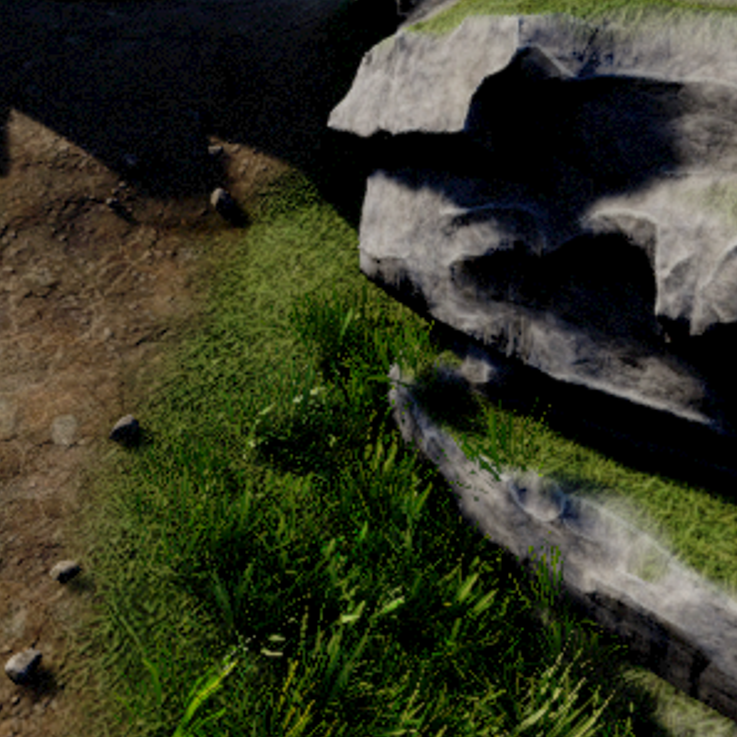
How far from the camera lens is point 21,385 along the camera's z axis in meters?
7.25

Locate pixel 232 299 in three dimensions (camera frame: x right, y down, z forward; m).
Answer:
(-1.59, -0.81, 9.06)

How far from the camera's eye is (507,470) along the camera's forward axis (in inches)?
258

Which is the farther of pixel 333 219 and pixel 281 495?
pixel 333 219

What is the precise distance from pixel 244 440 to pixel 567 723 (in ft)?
10.7

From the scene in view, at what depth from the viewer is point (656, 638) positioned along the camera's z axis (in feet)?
19.8

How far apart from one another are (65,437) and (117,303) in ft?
6.62

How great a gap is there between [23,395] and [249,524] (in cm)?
245

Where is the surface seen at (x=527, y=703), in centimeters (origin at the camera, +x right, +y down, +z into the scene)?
(103, 225, 644)

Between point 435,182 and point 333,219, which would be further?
point 333,219

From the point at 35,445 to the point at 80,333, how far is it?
1.55 meters

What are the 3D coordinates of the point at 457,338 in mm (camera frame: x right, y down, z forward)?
(743, -309, 7312)

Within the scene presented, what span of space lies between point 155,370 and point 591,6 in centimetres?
515

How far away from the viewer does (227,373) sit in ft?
26.8

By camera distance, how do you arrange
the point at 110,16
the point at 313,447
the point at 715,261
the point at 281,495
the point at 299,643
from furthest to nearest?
the point at 110,16, the point at 313,447, the point at 281,495, the point at 299,643, the point at 715,261

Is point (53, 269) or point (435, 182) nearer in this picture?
point (435, 182)

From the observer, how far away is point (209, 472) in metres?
6.88

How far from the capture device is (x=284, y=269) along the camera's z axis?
372 inches

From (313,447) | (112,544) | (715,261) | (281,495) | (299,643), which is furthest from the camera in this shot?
(313,447)

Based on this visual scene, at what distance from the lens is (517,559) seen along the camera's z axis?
20.6 feet

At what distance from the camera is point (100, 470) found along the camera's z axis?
6835 millimetres

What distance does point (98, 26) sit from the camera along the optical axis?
39.9 feet

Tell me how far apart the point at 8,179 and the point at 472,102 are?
6545 millimetres
